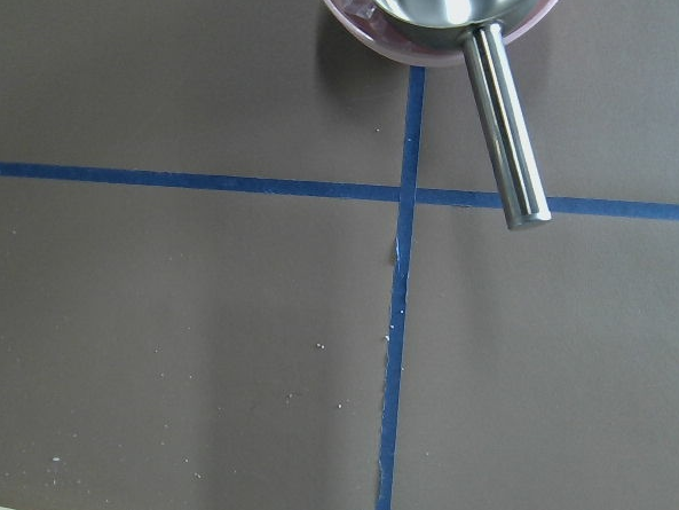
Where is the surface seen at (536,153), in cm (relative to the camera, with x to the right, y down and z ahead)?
(12.7, -6.6, 33.9)

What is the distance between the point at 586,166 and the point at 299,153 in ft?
0.611

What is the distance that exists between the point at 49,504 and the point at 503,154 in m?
0.384

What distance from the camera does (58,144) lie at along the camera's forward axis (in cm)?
37.3

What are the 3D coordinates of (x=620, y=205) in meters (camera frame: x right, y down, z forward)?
(0.178, -0.031, 0.334)

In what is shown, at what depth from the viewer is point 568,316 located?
1.112ft

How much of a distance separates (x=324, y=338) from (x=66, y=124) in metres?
0.234

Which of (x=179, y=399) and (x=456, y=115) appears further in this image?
(x=179, y=399)

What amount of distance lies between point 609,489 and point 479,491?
3.25 inches

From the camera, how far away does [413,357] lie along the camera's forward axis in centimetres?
35.0

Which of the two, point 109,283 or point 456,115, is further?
point 109,283

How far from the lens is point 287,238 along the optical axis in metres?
0.357

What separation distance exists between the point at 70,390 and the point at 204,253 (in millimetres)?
137

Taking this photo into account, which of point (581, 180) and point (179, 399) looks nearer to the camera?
point (581, 180)

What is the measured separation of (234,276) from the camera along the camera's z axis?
14.24 inches

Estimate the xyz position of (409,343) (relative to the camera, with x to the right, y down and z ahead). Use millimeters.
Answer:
(46, 58, 350)

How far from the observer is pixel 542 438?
34.2 cm

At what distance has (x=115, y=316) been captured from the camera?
0.371 meters

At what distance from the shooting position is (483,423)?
34.6 cm

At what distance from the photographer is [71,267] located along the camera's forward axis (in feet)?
1.227

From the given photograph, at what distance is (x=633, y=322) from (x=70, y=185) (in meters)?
0.389
